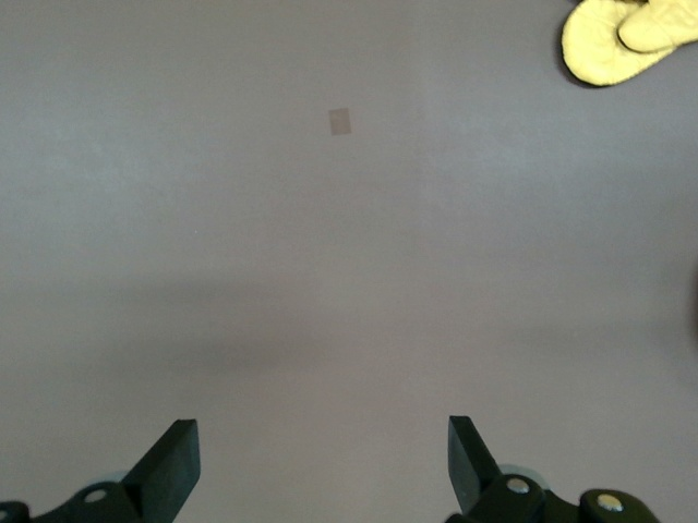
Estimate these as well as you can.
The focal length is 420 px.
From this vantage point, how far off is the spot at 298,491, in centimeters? 57.0 cm.
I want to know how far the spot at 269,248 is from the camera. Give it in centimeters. 52.3 cm.
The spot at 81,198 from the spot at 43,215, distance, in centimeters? 5.4 cm.
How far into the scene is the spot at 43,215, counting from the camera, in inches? 20.5 in.
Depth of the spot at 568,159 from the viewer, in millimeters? 505 mm.
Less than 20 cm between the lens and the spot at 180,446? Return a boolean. True
